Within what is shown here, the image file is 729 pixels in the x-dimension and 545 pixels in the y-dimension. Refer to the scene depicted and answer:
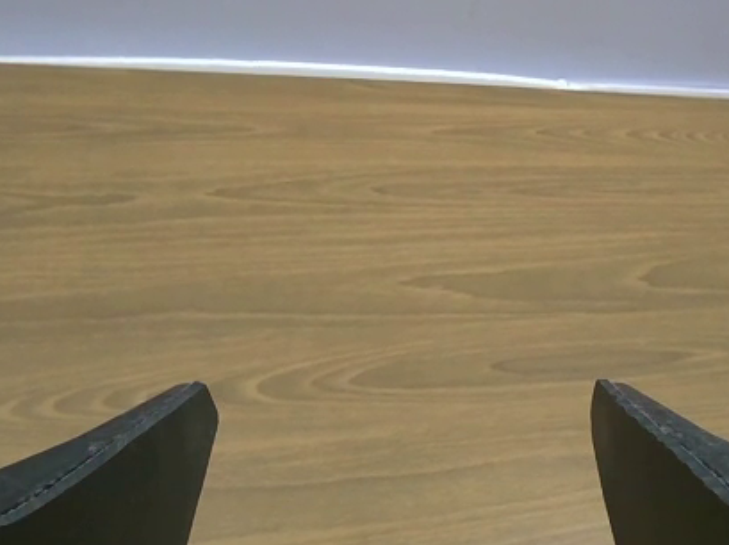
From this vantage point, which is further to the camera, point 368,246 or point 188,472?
point 368,246

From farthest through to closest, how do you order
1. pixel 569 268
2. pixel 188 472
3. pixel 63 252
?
pixel 569 268, pixel 63 252, pixel 188 472

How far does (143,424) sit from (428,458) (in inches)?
12.24

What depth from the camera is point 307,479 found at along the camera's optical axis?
0.392m

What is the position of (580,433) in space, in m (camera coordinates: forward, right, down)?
(0.431, 0.138, 0.103)

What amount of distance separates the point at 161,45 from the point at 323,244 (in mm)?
249

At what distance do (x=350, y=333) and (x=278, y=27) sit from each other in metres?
0.303

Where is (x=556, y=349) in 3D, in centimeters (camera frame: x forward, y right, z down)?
(47.1, 13.3, 5.4)

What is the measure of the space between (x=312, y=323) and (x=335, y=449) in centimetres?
9.1

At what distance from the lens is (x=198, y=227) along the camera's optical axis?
0.503 meters

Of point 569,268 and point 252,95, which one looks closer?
point 569,268

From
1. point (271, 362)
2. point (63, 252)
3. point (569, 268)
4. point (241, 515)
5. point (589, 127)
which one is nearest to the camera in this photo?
point (241, 515)

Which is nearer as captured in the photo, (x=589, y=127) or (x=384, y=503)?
(x=384, y=503)

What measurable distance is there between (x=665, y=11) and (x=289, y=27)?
13.83 inches

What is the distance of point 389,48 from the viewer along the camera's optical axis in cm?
64.7

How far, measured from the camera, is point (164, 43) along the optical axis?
2.028 feet

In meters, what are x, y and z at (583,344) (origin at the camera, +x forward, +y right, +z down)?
(0.477, 0.154, 0.051)

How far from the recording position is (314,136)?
1.905 feet

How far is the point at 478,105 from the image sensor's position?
0.638 metres

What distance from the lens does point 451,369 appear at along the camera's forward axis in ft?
1.480

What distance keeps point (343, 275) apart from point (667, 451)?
397mm

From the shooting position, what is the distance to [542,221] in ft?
1.808

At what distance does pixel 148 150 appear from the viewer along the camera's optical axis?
0.547 meters
